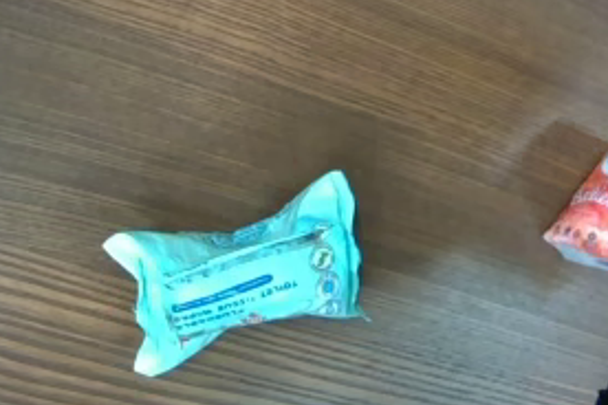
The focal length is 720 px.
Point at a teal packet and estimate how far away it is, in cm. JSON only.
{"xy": [267, 271], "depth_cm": 33.6}
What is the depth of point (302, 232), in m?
0.34
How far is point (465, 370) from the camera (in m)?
0.42
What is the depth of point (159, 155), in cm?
36.2
